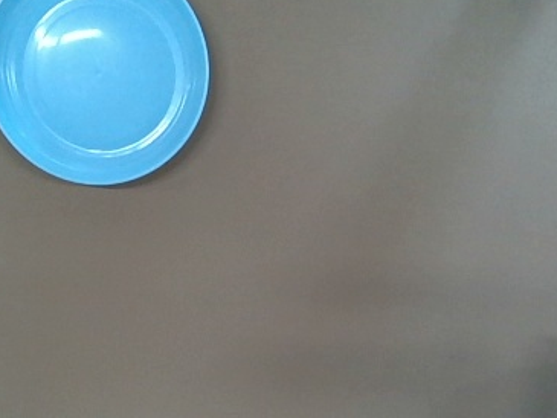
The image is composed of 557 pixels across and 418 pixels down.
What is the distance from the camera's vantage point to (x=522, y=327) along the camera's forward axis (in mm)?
625

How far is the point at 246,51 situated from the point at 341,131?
115 mm

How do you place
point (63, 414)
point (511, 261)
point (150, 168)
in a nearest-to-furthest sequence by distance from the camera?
point (150, 168) → point (63, 414) → point (511, 261)

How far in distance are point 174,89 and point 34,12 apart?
14.0 cm

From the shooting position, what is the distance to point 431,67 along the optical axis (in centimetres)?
57.3

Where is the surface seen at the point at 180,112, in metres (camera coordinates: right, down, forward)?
(-0.089, -0.088, 0.537)

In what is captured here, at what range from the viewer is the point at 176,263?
1.859 feet

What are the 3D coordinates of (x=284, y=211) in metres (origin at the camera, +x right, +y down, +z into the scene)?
(0.004, 0.003, 0.574)

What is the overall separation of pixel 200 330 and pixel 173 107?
0.218 m

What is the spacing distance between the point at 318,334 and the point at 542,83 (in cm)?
31.7

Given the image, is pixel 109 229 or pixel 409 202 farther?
pixel 409 202

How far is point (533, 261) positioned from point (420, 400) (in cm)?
17.9

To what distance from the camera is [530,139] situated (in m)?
0.596

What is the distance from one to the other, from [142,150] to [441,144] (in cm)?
28.1

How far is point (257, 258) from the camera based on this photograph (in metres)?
0.577

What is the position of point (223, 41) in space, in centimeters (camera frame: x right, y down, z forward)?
(-5.1, -15.1, 54.5)

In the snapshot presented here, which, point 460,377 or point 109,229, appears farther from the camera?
point 460,377

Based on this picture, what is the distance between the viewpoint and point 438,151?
0.586m

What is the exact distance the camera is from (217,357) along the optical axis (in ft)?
1.922

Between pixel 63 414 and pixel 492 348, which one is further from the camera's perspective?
pixel 492 348

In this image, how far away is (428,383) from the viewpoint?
62.1 cm

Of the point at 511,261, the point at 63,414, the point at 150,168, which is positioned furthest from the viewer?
the point at 511,261

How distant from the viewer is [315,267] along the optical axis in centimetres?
58.6
